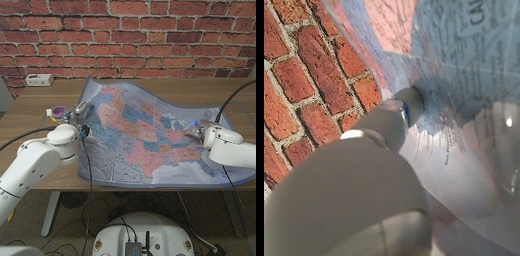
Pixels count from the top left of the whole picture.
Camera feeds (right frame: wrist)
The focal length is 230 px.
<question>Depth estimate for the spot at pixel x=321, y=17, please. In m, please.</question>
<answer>approx. 0.594 m</answer>
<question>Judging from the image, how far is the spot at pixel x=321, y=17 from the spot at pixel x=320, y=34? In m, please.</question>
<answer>approx. 0.033 m</answer>
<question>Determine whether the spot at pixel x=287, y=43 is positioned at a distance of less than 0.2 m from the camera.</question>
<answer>no</answer>
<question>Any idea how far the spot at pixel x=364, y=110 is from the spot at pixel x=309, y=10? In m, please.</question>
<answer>approx. 0.231 m</answer>
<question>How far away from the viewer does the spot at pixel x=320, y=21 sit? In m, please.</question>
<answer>approx. 0.595 m</answer>
